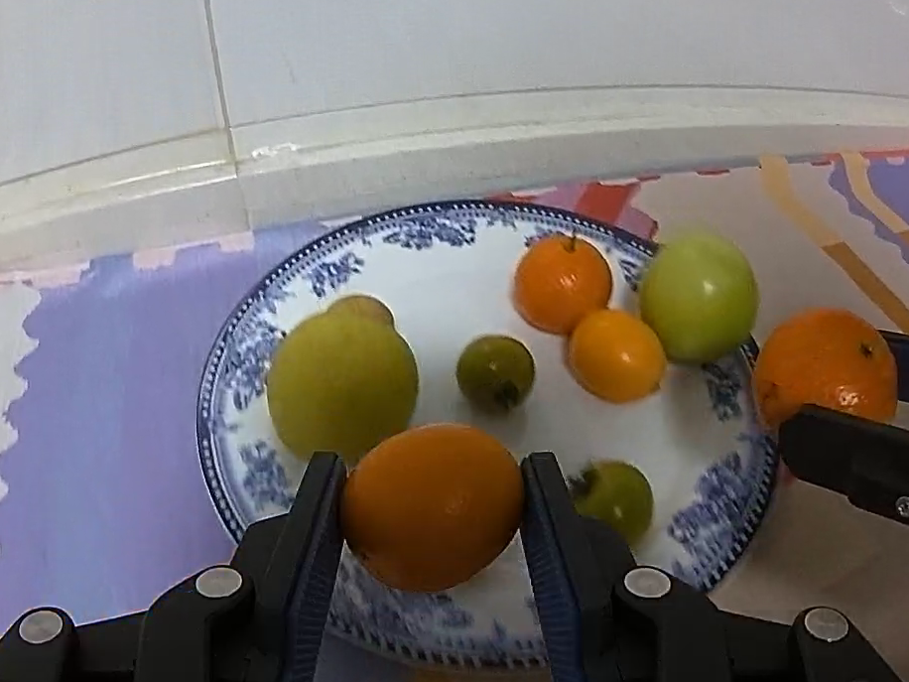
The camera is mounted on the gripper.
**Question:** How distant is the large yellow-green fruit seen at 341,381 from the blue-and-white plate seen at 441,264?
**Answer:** Best guess: 11.5 centimeters.

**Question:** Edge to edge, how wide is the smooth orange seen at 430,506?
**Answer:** Something like 3.4 centimeters.

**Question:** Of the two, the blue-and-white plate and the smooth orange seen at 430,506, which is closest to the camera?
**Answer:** The smooth orange is closest.

